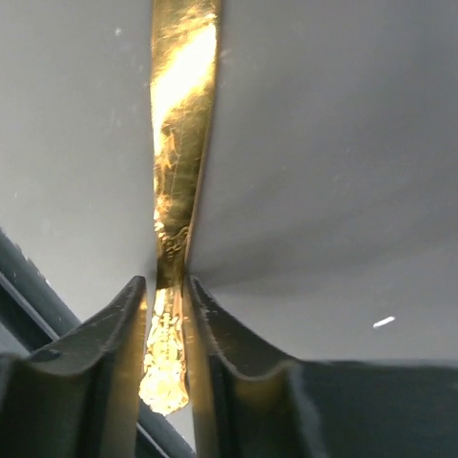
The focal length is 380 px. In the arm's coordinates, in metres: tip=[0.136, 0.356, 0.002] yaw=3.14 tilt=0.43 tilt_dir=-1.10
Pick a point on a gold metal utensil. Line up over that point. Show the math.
Gold metal utensil: at (186, 24)
Where the gripper would land: (165, 282)
Error right in the image ≈ 0.006 m
Error up in the image ≈ 0.091 m
Image right, in the arm's axes = (cos(yaw), sin(yaw)) = (cos(3.14), sin(3.14)) = (-1.000, 0.002)
Image up, in the arm's axes = (-sin(yaw), cos(yaw)) = (-0.002, -1.000)
Move = error right × image right + error up × image up = 0.006 × (-1.000, 0.002) + 0.091 × (-0.002, -1.000) = (-0.006, -0.091) m
Goal = tip + move = (0.136, 0.356) + (-0.006, -0.091) = (0.130, 0.265) m
Distance to move = √((-0.006)² + (-0.091)²) = 0.091 m
Lined up already (within 0.02 m)? 0.091 ≥ 0.02, so no
